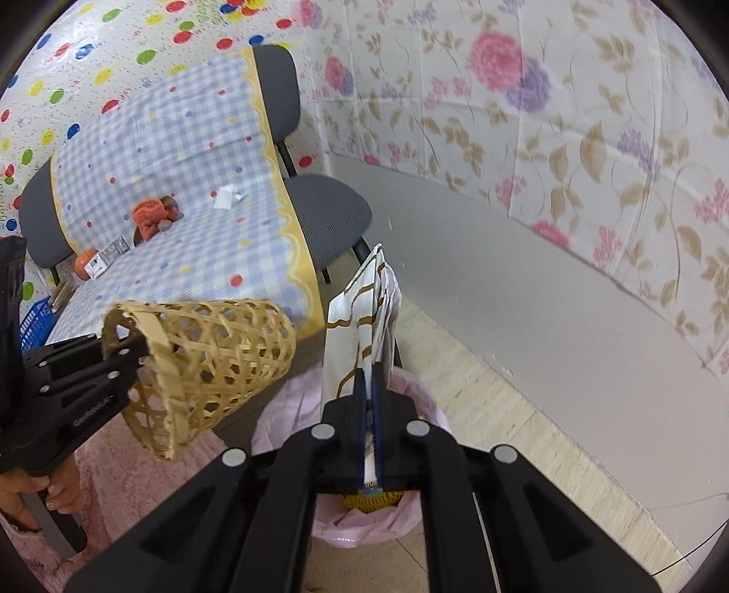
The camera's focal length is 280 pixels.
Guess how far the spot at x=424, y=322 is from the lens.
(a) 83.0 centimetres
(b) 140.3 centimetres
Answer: a
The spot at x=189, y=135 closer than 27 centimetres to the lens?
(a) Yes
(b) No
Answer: b
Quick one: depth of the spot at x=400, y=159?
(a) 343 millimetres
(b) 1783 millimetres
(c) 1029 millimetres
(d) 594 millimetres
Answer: d
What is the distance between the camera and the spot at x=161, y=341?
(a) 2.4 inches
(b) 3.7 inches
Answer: b
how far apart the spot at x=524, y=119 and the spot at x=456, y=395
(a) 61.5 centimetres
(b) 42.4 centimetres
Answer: a
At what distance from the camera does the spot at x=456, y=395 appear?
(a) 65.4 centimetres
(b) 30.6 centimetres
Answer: a
